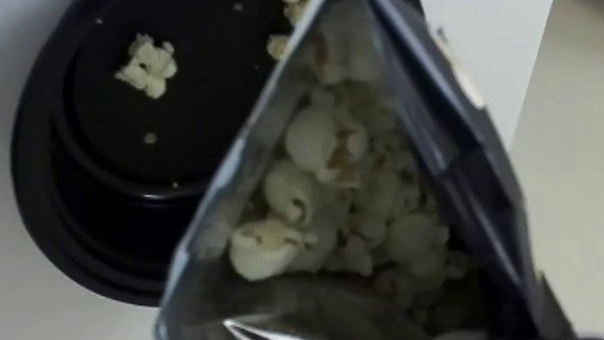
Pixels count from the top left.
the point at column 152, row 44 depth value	33 cm.
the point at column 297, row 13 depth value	34 cm.
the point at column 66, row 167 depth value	33 cm.
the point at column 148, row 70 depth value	33 cm.
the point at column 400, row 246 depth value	16 cm.
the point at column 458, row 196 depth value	14 cm.
